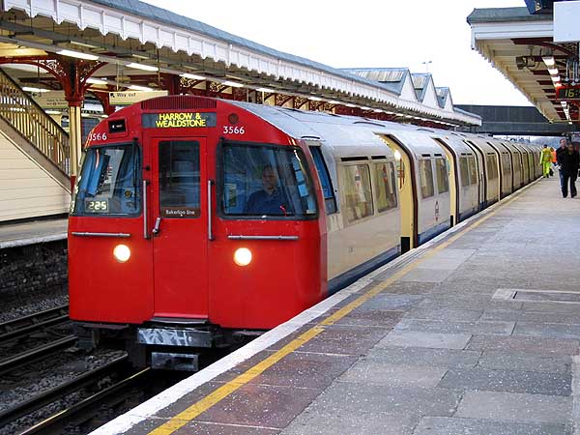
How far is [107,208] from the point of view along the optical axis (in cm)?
778

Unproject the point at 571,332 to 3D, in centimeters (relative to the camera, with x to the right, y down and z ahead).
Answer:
(228, 93, 707)

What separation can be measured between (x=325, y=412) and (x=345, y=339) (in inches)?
70.0

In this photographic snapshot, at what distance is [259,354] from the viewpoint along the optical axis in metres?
6.36

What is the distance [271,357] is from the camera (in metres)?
6.27

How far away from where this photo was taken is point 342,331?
7074 mm

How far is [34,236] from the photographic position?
15711 millimetres

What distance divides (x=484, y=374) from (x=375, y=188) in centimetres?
475

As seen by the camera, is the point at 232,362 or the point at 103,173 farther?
the point at 103,173

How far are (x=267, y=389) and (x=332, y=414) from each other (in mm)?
644

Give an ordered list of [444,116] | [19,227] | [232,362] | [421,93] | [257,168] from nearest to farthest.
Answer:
[232,362], [257,168], [19,227], [444,116], [421,93]

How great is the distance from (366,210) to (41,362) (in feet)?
13.7

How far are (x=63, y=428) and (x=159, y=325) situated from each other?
117 centimetres

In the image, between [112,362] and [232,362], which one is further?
[112,362]

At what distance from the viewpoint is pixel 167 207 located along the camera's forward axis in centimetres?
761

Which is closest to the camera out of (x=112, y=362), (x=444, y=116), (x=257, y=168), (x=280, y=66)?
(x=257, y=168)

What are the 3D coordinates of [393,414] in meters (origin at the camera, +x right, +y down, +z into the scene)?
(0.59, 1.12, 4.96)

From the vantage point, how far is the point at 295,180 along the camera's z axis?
24.4 feet

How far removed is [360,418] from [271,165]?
9.98 feet

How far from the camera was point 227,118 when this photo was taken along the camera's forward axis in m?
7.50

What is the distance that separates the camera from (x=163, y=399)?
529cm

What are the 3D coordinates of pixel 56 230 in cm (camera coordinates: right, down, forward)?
(-461, 26, 1723)

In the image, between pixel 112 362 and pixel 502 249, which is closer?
pixel 112 362
